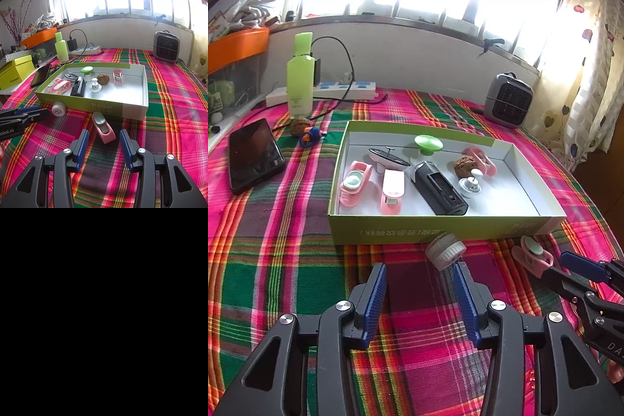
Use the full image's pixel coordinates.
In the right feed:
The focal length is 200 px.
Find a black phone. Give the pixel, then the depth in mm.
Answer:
(255, 155), 177 mm

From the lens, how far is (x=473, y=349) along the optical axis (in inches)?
4.27

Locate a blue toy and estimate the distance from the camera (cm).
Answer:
(309, 135), 21.2 cm

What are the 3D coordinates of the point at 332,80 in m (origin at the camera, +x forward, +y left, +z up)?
(0.456, 0.247, 0.377)

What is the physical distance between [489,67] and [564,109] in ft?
1.145

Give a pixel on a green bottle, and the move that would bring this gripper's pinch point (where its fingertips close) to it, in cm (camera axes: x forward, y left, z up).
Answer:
[300,80], offset (9.7, 18.6, 24.6)

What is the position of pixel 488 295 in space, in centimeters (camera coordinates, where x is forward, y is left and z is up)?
(8.2, -3.5, -4.1)

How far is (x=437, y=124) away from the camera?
31.6 centimetres

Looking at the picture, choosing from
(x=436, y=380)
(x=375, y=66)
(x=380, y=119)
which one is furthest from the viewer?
(x=375, y=66)

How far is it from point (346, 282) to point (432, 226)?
0.074 m

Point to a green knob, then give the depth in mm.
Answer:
[428, 144], 209 mm

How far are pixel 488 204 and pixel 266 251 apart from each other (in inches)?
8.85

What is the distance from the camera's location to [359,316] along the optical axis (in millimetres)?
71

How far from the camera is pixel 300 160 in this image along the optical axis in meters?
0.201

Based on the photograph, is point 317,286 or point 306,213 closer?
point 317,286

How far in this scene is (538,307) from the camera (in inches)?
5.41

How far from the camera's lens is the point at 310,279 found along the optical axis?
12.1 cm

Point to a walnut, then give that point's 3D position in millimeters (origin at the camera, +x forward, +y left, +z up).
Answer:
(465, 165), at (215, -55, 49)

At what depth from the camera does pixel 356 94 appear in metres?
0.352

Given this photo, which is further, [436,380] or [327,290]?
[327,290]

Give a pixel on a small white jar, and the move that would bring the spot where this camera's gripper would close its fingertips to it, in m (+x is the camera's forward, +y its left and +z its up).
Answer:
(446, 249), offset (0.004, -0.018, 0.012)

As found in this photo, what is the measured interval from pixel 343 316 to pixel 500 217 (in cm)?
13.2

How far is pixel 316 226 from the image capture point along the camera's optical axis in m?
0.149
